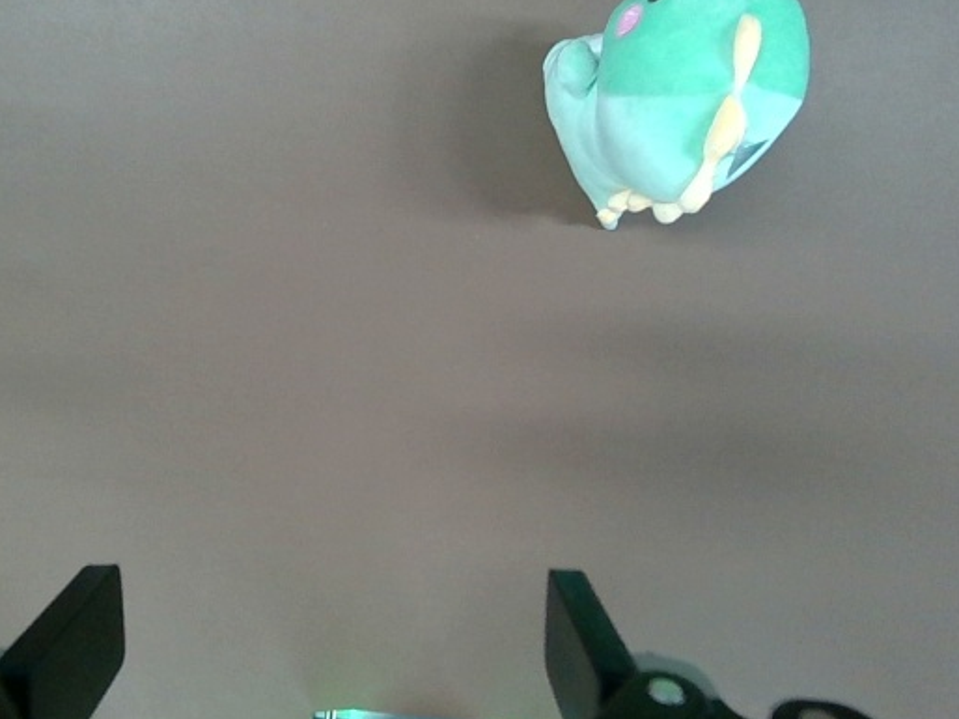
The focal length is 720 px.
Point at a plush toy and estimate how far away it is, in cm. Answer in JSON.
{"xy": [668, 101], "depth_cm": 36.1}
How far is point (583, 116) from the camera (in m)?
0.451
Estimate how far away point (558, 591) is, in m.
0.138
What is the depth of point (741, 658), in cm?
63.3
